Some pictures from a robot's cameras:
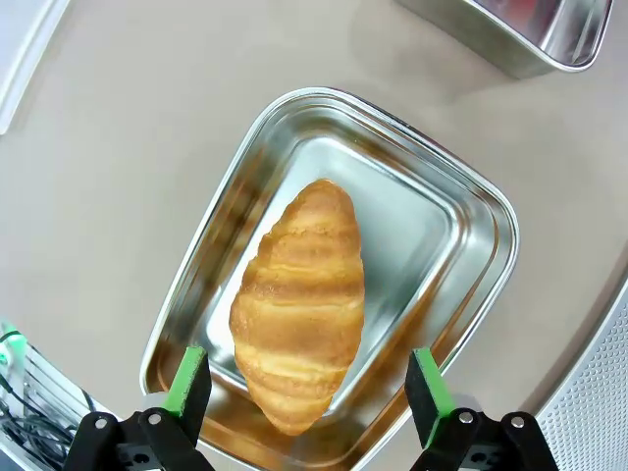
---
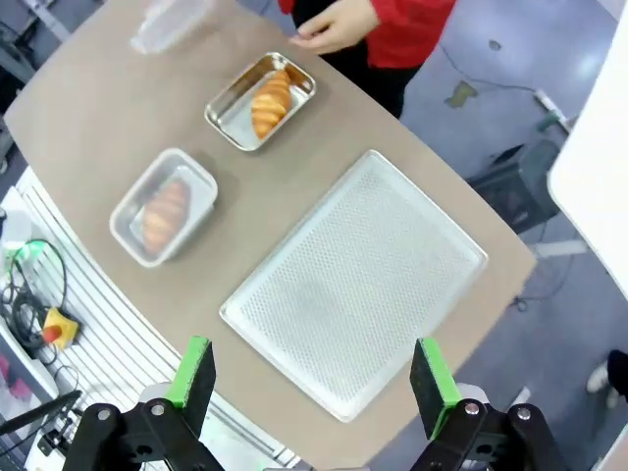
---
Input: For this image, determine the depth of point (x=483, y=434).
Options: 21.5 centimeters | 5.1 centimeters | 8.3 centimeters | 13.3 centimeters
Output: 8.3 centimeters
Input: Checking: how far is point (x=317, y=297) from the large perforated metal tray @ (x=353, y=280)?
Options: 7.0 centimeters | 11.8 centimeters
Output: 7.0 centimeters
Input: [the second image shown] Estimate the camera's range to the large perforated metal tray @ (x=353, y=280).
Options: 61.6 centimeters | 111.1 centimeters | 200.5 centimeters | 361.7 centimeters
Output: 61.6 centimeters
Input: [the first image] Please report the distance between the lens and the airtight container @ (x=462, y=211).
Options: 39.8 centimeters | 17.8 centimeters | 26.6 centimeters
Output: 17.8 centimeters
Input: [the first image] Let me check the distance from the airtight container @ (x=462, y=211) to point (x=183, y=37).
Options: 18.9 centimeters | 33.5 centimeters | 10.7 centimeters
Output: 18.9 centimeters
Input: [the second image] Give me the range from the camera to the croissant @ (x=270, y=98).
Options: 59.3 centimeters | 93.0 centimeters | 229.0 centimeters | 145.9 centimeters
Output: 59.3 centimeters
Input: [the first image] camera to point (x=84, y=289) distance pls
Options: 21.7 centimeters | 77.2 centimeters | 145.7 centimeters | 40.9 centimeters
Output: 21.7 centimeters
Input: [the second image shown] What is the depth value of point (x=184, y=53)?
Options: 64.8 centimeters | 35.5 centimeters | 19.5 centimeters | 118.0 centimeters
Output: 64.8 centimeters
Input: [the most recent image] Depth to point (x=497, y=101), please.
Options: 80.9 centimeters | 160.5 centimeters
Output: 160.5 centimeters
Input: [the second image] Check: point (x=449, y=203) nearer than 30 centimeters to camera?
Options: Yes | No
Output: No
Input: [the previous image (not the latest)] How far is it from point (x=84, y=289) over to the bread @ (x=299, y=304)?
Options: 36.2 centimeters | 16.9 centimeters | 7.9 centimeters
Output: 16.9 centimeters
